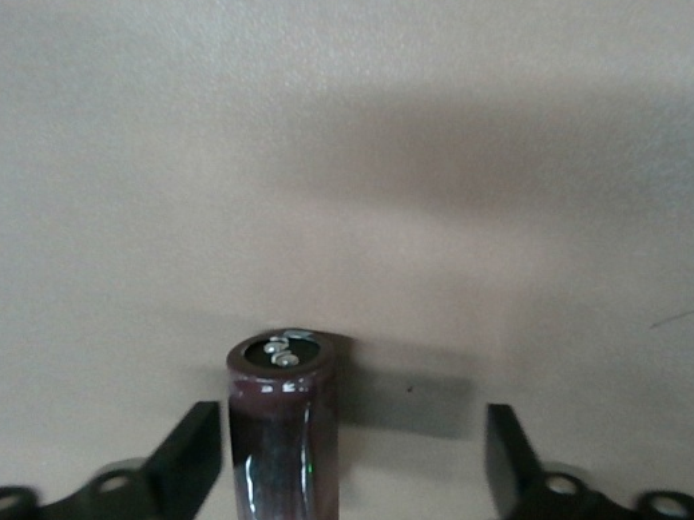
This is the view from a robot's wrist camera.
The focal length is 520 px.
Measured at the fingertips, my distance to the electrolytic capacitor is 32 mm.
